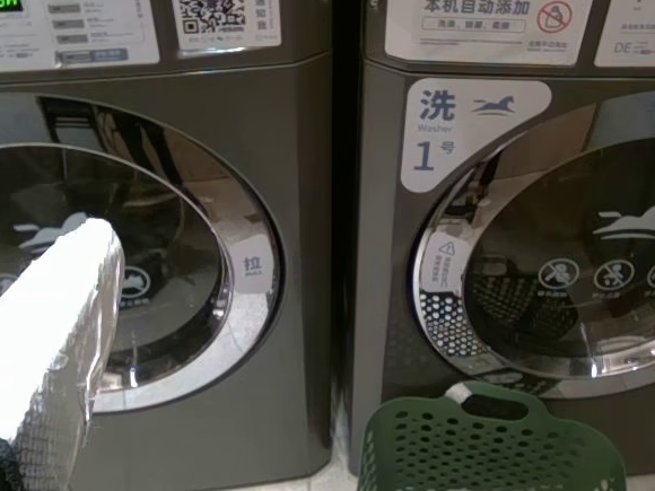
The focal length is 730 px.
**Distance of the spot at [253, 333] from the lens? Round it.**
103cm.

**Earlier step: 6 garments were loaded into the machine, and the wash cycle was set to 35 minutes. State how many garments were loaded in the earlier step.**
6 garments were loaded.

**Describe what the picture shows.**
Two dark grey front-loading machines with round doors stand side by side, with a perforated green basket in front of the right one and a pale gripper finger at the left edge.

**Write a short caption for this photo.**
Green basket before front-loading laundry machines

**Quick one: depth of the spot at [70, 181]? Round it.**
84cm.

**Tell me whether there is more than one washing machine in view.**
Yes, there are two.

